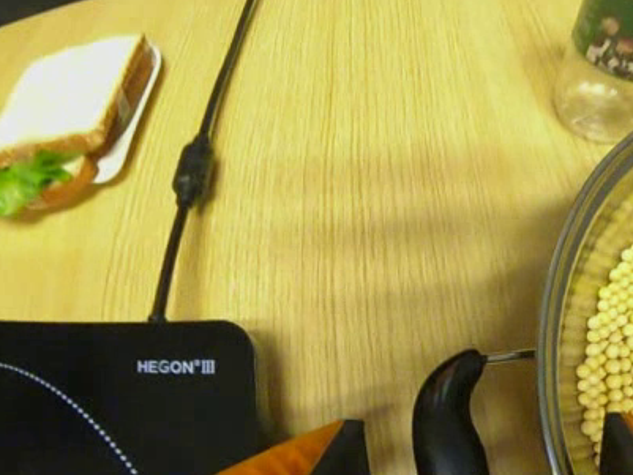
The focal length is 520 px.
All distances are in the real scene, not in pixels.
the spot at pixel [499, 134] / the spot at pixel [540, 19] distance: 133mm
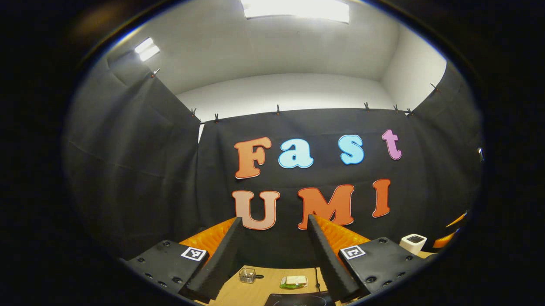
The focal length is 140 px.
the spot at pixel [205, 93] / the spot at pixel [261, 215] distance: 2438mm
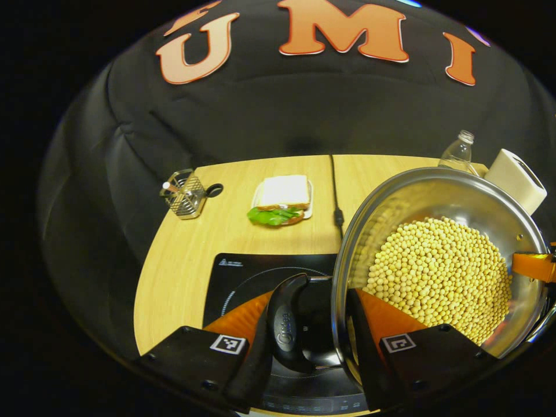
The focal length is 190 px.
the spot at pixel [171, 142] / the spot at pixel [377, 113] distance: 623mm
